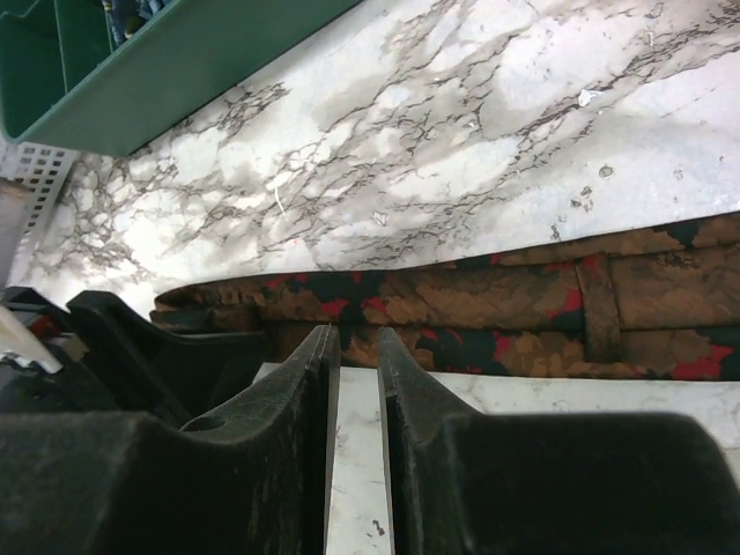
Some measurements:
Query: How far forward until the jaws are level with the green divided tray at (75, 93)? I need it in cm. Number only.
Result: 19.6
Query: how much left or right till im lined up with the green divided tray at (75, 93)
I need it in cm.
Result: left 18.4
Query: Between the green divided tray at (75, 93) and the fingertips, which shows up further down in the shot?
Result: the fingertips
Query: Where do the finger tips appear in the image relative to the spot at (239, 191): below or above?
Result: below
